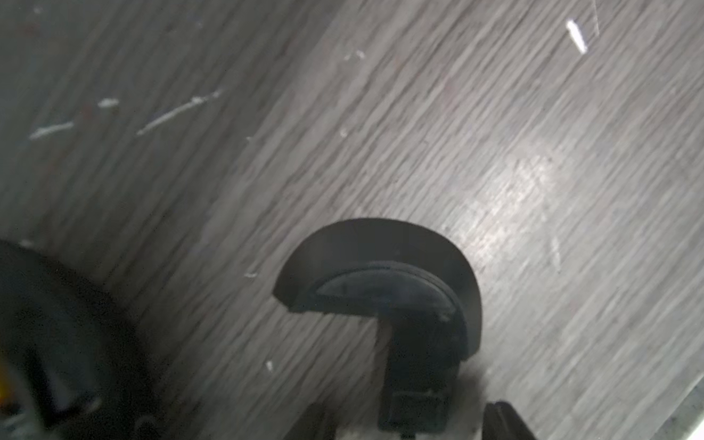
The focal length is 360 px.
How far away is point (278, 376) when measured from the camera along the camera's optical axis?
9.3 cm

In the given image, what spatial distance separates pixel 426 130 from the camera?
84mm

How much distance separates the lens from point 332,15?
0.081 m

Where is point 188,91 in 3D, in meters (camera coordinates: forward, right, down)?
(0.084, -0.035, -0.026)

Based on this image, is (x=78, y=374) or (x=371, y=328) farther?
(x=371, y=328)

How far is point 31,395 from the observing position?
0.214 feet

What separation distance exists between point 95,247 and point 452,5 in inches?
3.78

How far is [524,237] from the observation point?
0.087 metres

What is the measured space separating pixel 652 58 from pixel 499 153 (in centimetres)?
4.5

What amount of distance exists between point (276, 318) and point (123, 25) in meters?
0.068

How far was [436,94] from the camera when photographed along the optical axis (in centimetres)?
8.3

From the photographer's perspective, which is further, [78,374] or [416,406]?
[416,406]

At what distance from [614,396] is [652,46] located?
9.0 cm

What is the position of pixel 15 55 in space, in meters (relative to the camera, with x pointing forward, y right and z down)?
(0.084, -0.068, -0.031)

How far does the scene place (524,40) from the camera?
8.1 centimetres

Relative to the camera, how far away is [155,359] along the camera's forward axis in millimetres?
93

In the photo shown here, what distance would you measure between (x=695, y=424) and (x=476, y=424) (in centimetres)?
7.0

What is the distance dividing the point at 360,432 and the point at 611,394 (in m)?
0.073

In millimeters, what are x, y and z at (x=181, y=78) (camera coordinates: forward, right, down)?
(84, -36, -29)

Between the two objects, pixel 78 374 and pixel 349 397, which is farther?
pixel 349 397

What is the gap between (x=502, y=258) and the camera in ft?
0.290
